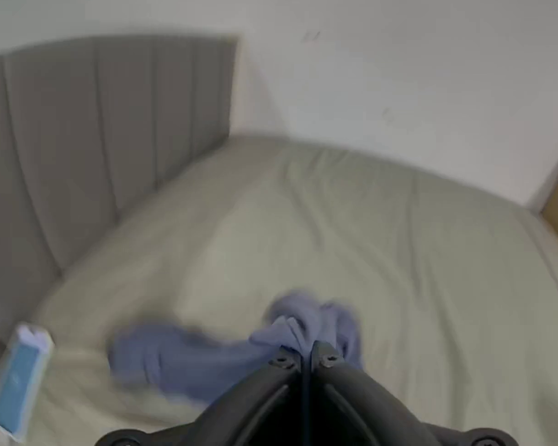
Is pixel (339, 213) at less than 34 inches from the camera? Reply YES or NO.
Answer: YES
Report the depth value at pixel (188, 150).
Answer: 27.1 inches
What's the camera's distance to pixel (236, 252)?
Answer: 17.1 inches
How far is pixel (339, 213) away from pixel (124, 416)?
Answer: 21.0 inches
